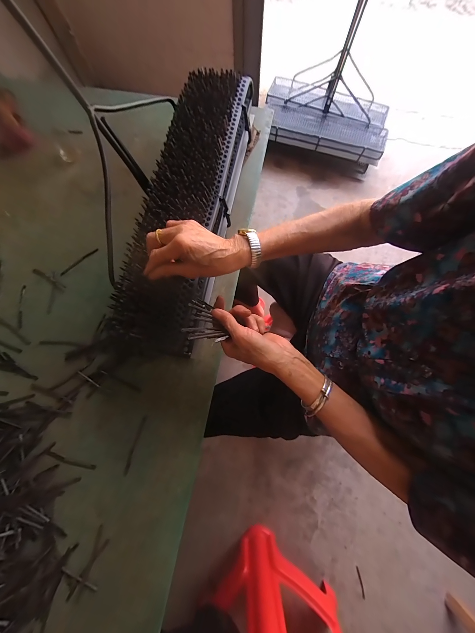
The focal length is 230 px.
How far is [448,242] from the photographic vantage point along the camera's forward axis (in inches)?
9.36

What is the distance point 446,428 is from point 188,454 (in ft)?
1.26

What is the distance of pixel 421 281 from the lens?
266 millimetres

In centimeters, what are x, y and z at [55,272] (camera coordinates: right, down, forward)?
(-40.9, -9.8, 51.7)

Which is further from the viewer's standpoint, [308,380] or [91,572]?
[91,572]

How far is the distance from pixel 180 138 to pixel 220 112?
0.10 meters

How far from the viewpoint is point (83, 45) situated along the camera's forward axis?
115.8cm

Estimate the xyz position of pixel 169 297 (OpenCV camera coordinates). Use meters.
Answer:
(-0.113, -0.031, 0.386)

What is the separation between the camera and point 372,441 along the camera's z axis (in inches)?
11.52

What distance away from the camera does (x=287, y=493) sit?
0.93m

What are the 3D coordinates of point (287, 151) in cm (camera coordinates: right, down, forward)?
(28.9, -95.3, 133.0)

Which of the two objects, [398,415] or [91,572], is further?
[91,572]

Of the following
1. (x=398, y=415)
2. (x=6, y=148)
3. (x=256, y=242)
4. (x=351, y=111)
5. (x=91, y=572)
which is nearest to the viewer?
(x=398, y=415)

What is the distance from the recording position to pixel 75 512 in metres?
0.40

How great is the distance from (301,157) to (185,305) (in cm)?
139.3

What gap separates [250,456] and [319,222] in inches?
37.28

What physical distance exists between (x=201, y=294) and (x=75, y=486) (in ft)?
1.33

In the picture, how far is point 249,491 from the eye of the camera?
0.91 m

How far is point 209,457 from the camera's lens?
0.91m

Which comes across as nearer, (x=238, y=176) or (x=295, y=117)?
(x=238, y=176)

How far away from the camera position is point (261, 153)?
606 millimetres

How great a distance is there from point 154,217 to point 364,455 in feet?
1.60

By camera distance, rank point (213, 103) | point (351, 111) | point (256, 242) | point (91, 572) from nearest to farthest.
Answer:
point (256, 242) → point (91, 572) → point (213, 103) → point (351, 111)
